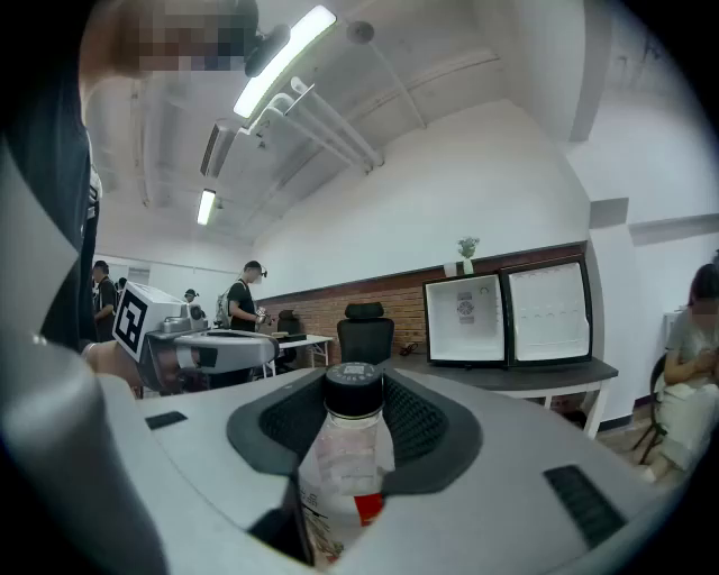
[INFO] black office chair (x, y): <365, 329>
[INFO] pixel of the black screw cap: <353, 386>
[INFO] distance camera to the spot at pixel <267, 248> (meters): 3.52
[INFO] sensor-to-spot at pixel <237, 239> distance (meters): 3.87
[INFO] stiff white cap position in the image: Not in the image.
